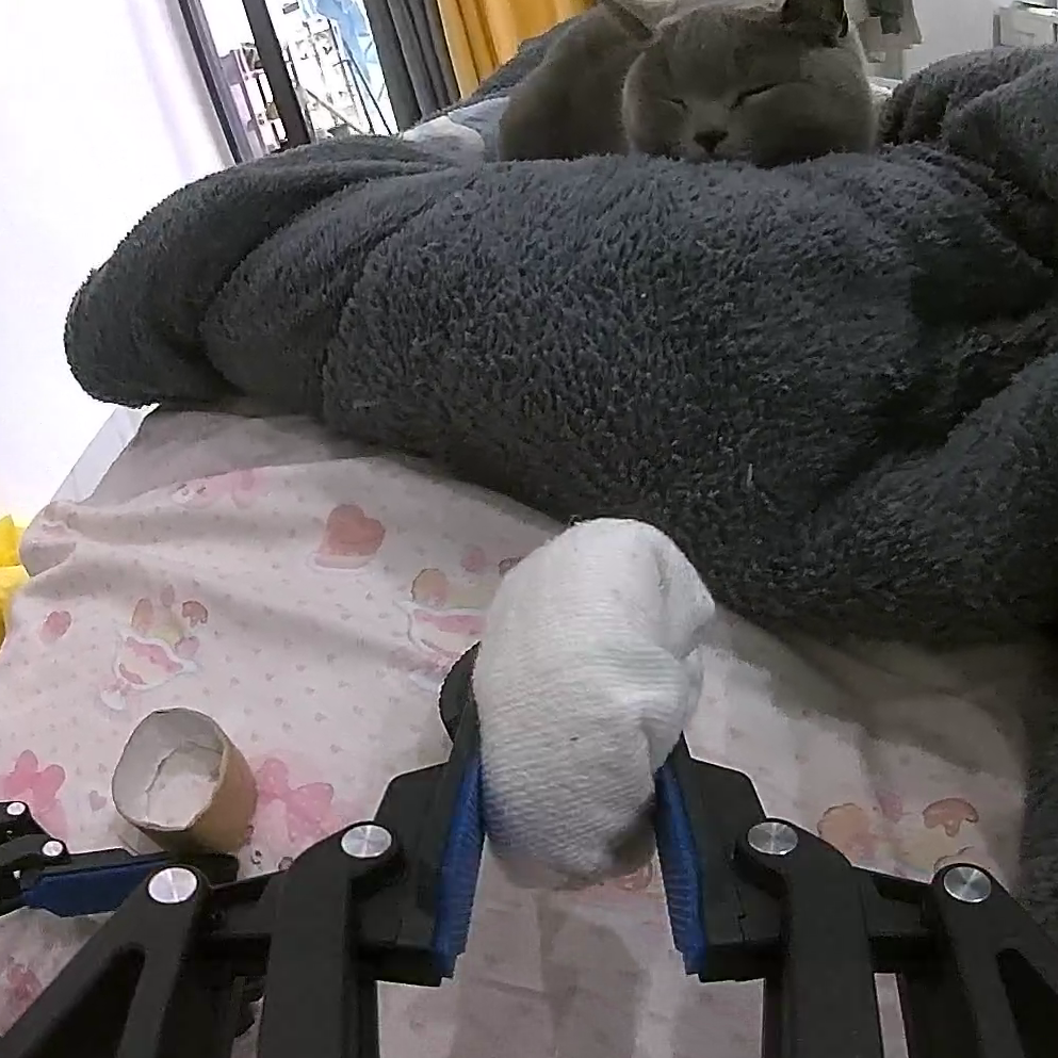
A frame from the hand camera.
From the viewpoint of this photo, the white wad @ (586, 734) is 9 centimeters away.
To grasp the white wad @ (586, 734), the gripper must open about 4 centimeters.
